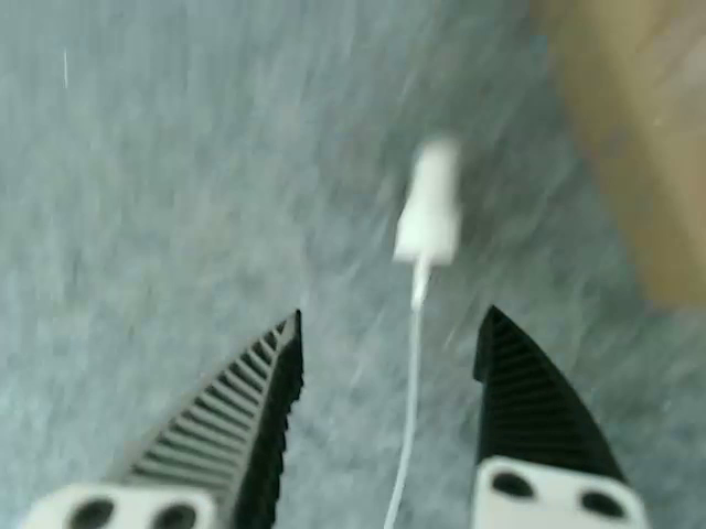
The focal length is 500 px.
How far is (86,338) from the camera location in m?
0.225

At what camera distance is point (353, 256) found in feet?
0.684

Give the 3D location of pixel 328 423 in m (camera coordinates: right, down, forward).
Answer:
(-0.010, 0.065, 0.208)

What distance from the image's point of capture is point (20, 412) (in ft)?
0.761

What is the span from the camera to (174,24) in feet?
0.711

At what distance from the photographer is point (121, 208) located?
0.220 m

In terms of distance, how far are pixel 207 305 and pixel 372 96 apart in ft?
0.372

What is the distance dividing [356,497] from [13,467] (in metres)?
0.163

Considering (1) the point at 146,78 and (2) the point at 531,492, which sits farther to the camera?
(1) the point at 146,78

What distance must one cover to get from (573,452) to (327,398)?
0.135m

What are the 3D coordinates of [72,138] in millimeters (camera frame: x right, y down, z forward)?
(-125, -58, 223)

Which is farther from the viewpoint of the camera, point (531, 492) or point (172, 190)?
point (172, 190)

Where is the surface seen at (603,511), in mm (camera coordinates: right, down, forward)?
(37, 36, 73)

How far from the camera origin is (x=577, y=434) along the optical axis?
3.44 inches

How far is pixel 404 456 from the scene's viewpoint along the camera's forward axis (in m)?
0.204

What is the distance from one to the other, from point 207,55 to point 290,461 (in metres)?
0.177

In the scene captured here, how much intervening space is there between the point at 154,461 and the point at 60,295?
176mm

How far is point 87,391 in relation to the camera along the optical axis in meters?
0.226

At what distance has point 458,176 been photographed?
20.4cm

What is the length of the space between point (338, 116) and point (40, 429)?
0.197 meters

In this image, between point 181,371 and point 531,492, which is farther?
point 181,371
